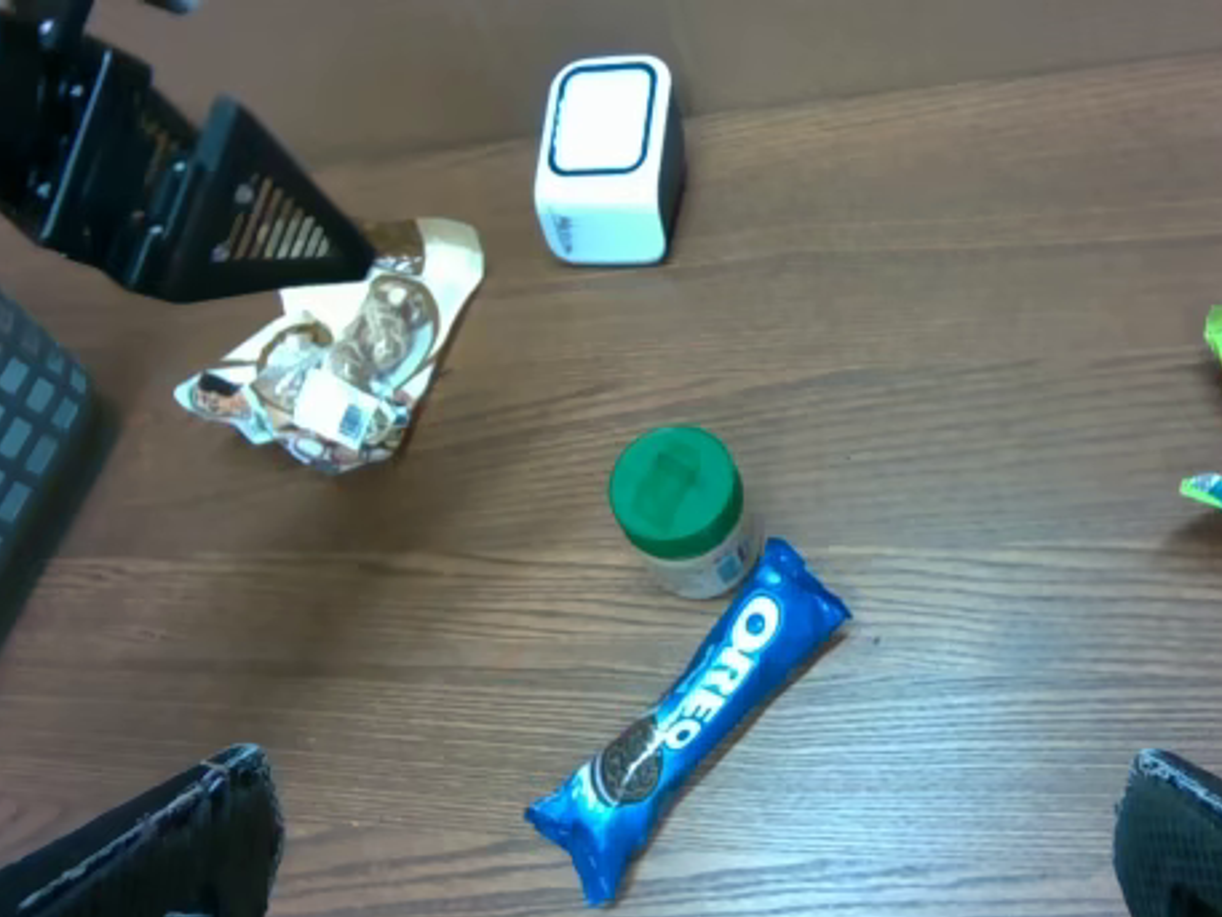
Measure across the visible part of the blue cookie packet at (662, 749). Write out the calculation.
Actual size ≈ 17.9 cm
Opposite edges: (571, 853), (816, 578)
Size in the image = √((816 − 571)² + (853 − 578)²) = 368 px
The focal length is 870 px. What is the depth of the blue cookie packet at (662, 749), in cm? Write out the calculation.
Distance from the camera = focal length × actual size / size in the image = 870 × 17.9 / 368 = 42.3 cm
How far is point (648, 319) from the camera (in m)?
0.596
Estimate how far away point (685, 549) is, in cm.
42.7
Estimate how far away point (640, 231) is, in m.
0.591
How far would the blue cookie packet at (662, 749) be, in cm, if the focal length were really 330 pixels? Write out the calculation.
Distance from the camera = focal length × actual size / size in the image = 330 × 17.9 / 368 = 16.1 cm
